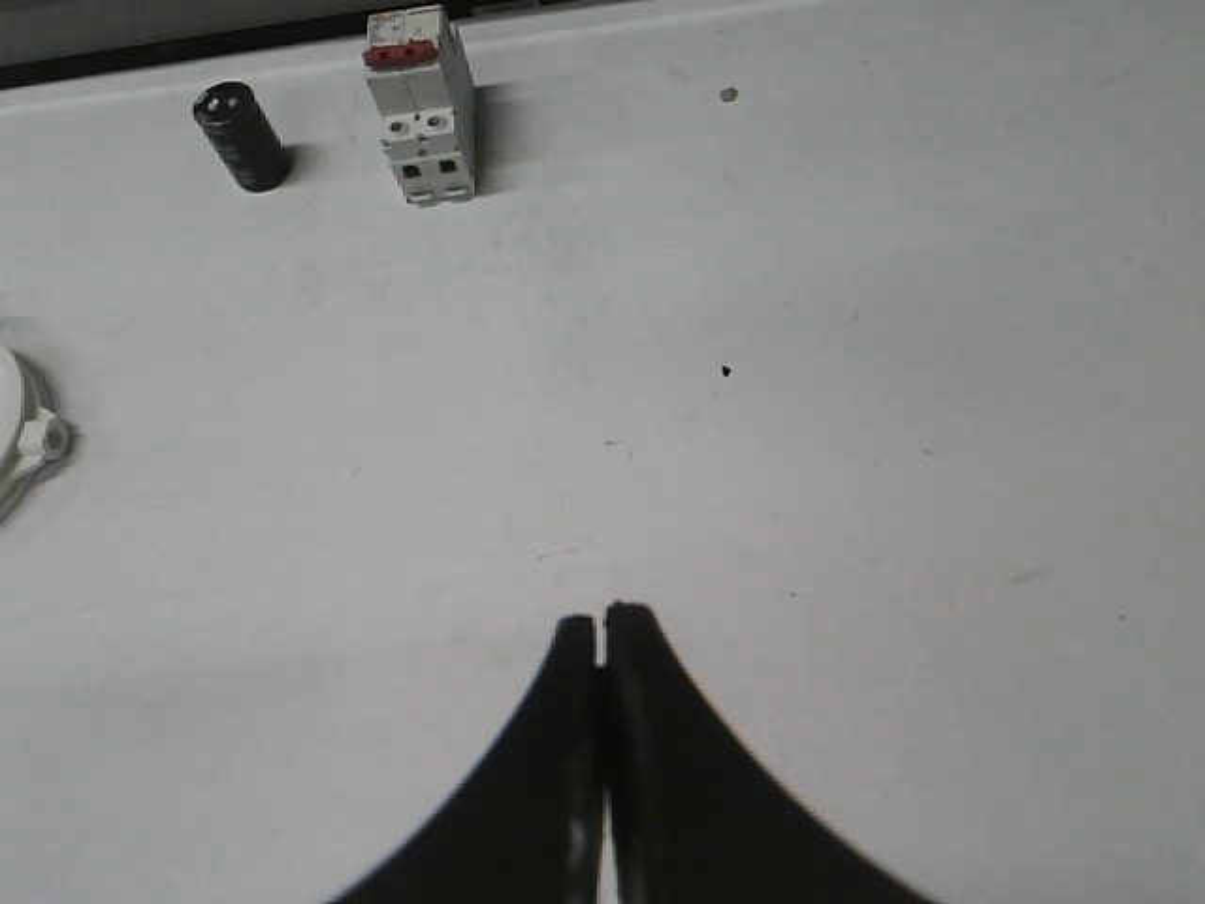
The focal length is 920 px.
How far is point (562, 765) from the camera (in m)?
0.079
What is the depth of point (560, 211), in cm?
45.1
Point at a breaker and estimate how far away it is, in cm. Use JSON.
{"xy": [417, 66], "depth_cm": 41.5}
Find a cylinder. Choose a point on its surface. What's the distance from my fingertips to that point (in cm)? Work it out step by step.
Where the fingertips would meet: pixel (620, 684), depth ≈ 11.7 cm
Cylinder: pixel (228, 112), depth ≈ 44.6 cm
Ahead = object depth - fingertip depth = 44.6 - 11.7 = 32.9 cm
Right of the fingertips ≈ -17.8 cm
Down from the fingertips ≈ -18.4 cm
Distance = √(ahead² + right² + down²) = √(32.9² + (-17.8)² + (-18.4)²) = 41.7 cm
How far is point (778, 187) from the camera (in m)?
0.441
